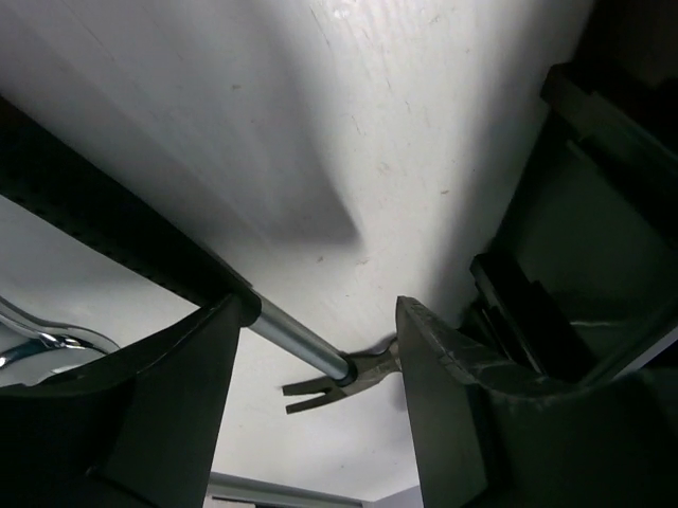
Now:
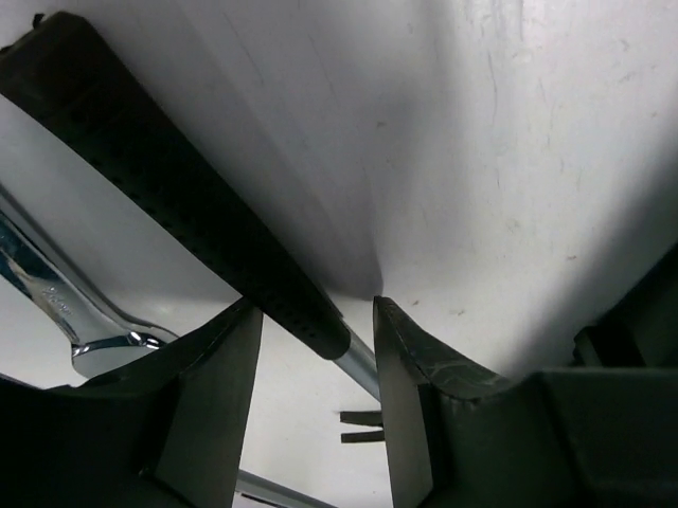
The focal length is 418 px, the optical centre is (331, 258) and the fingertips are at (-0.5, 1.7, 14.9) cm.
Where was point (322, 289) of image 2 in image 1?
[223, 262]
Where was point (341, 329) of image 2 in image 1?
[251, 297]
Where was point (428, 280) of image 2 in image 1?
[324, 234]
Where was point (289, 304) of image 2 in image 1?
[195, 281]
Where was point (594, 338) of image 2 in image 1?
[486, 267]
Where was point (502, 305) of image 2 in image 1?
[399, 248]
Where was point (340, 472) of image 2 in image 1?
[302, 450]
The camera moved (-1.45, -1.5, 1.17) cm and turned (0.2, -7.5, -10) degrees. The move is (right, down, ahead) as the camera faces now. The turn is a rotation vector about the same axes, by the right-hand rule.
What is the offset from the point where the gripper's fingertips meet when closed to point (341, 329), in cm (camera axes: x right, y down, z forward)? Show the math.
Same point in image 1: (251, 297)
Lens distortion: small
Corrected for the turn = (251, 297) rotated by (-0.2, 7.5, 10) degrees = (301, 288)
Parallax in y = 288 − 329 = -41 px
Pixels from centre = 288 − 258 = 30 px
Depth = (focal length × move down − pixels from centre × move ahead) / parallax = (418 × (-1.5) − 30 × 1.17) / (-41) = (-627 − 35.1) / (-41) = -662.1 / (-41) = 16.1 cm
Right of the camera = (x − centre x) × depth / focal length = (341 − 331) × 16.1 / 418 = 0.4 cm
Down from the camera = (y − centre y) × depth / focal length = (329 − 258) × 16.1 / 418 = 2.7 cm
From the fingertips = (right, down, depth) − fingertips = (0.4, 2.7, 16.1) − (-0.5, 1.7, 14.9) = (0.9, 1.0, 1.2) cm
Between the fingers? maybe
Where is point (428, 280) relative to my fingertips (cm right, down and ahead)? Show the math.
Same point in image 1: (324, 234)
Lens distortion: small
Corrected for the turn = (324, 234) rotated by (-0.2, 7.5, 10) degrees = (383, 239)
Parallax in x = 383 − 428 = -45 px
Pixels from centre = 383 − 331 = 52 px
Depth = (focal length × move right − pixels from centre × move ahead) / parallax = (418 × (-1.45) − 52 × 1.17) / (-45) = (-606.1 − 60.84) / (-45) = -666.94 / (-45) = 14.8 cm
Right of the camera = (x − centre x) × depth / focal length = (428 − 331) × 14.8 / 418 = 3.4 cm
Down from the camera = (y − centre y) × depth / focal length = (280 − 258) × 14.8 / 418 = 0.8 cm
From the fingertips = (right, down, depth) − fingertips = (3.4, 0.8, 14.8) − (-0.5, 1.7, 14.9) = (3.9, -0.9, -0.1) cm
Between the fingers? maybe
